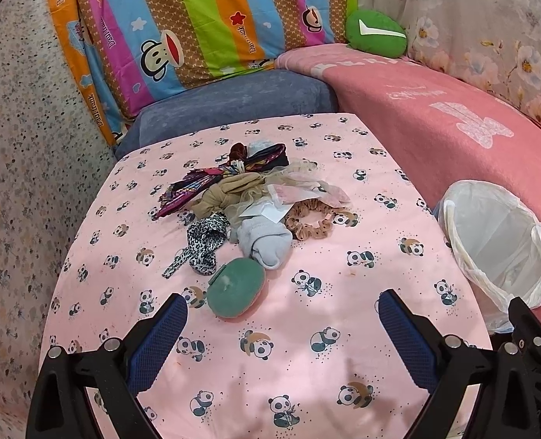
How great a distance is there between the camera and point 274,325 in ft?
0.795

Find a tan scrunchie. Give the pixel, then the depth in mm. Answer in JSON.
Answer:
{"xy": [311, 221], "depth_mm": 334}

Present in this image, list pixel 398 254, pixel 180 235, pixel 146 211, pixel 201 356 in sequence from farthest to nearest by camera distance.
pixel 146 211 → pixel 180 235 → pixel 398 254 → pixel 201 356

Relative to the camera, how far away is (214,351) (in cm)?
22.9

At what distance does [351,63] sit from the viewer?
0.794 m

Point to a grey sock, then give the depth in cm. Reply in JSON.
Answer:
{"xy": [266, 243], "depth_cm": 27.2}

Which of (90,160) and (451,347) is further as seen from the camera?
(90,160)

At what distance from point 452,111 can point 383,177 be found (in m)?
0.385

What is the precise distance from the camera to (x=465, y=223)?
1.253 feet

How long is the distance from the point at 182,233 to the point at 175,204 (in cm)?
5.1

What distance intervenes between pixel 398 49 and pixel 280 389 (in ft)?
4.903

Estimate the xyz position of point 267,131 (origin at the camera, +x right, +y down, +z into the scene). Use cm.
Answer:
(-0.7, -20.2, 52.6)

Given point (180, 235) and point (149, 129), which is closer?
point (180, 235)

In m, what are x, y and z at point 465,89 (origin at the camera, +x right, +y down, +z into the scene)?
(0.790, -0.542, 0.622)

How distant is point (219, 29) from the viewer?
76.0 centimetres

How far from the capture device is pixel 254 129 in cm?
54.2

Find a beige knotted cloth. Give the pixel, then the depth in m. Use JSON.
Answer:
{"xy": [225, 194], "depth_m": 0.336}

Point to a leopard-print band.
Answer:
(202, 247)

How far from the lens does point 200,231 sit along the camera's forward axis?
323 millimetres

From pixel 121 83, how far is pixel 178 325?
104.4 cm

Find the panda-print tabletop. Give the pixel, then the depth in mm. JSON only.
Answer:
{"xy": [358, 281], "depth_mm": 264}

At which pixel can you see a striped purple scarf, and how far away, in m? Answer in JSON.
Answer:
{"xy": [210, 178], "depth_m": 0.335}

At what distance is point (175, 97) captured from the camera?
87.6 cm
